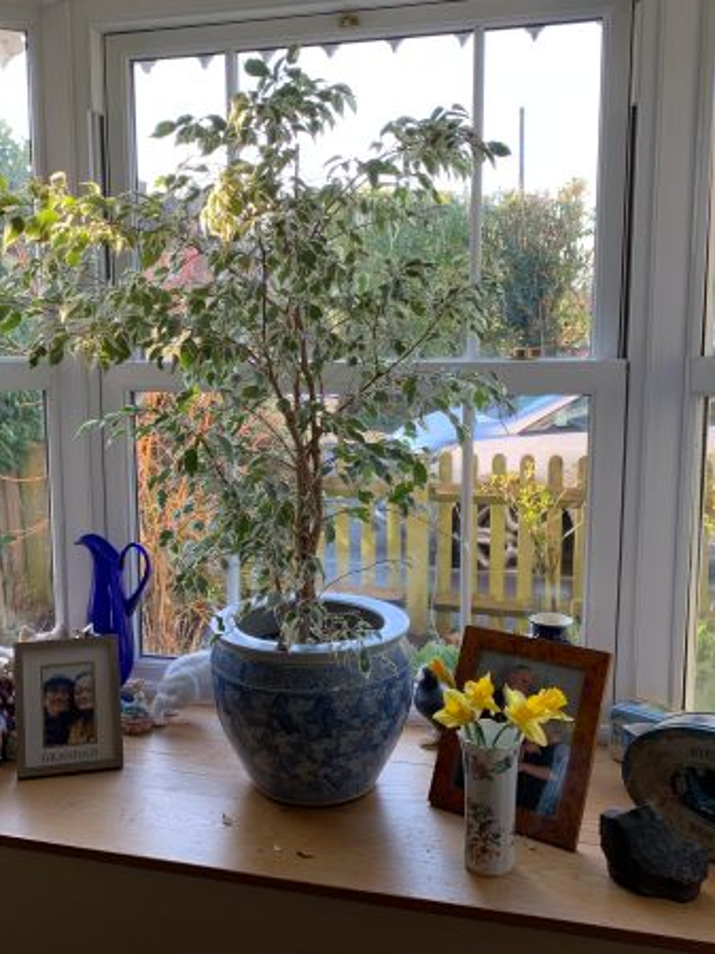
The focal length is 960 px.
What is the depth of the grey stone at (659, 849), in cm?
129.8
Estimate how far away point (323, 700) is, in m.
1.432
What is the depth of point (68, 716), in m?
1.647
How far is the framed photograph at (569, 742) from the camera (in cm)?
143.2
